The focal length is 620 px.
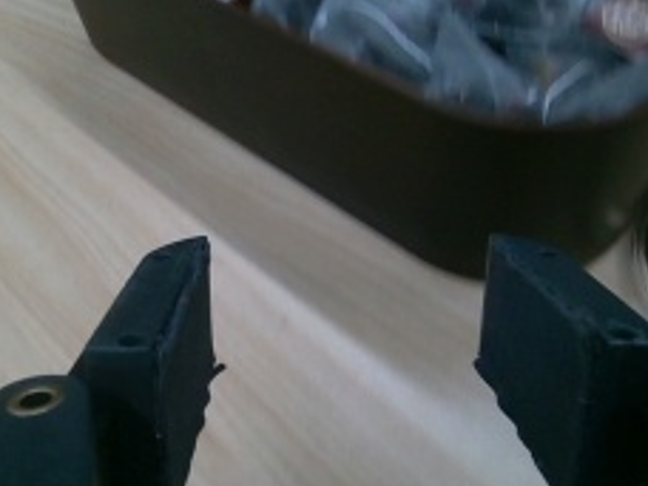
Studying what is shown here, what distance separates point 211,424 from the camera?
163 millimetres

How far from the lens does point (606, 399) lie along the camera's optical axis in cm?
7.4

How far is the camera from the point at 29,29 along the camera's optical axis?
28.7 centimetres

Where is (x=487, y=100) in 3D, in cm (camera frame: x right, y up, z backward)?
(4.1, 3.6, -15.9)

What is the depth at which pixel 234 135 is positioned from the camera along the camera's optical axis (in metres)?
0.222

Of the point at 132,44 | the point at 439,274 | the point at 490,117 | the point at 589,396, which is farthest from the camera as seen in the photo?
the point at 132,44

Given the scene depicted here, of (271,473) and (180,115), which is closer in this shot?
(271,473)

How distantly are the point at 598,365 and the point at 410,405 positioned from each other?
95 millimetres

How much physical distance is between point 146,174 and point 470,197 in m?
0.121

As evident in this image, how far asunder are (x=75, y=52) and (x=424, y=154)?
193 mm

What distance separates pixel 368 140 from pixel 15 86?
18.0cm

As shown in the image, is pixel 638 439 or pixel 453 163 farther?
pixel 453 163

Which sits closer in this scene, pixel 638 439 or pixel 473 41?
pixel 638 439

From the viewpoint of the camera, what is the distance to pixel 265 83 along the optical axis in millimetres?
181

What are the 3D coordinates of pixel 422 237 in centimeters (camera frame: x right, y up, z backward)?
(2.8, 0.2, -17.9)

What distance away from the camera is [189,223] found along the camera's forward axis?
0.676ft

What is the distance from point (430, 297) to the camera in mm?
182

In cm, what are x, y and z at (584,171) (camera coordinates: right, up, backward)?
(6.0, 1.7, -14.6)

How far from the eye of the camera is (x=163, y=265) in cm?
9.3

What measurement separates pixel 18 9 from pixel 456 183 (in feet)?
0.843

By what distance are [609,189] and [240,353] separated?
0.107m

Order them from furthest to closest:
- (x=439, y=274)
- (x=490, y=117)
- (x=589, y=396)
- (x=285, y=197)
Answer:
(x=285, y=197), (x=439, y=274), (x=490, y=117), (x=589, y=396)

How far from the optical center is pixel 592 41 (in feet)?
0.581
